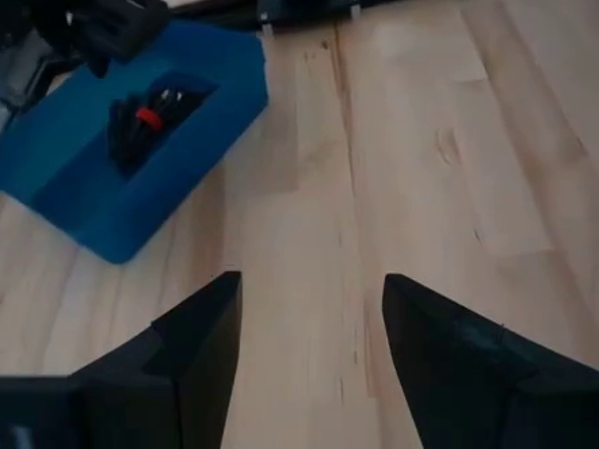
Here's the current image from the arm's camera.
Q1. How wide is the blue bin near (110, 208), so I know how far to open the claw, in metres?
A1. 0.263

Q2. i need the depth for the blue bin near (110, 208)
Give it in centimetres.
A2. 34.4

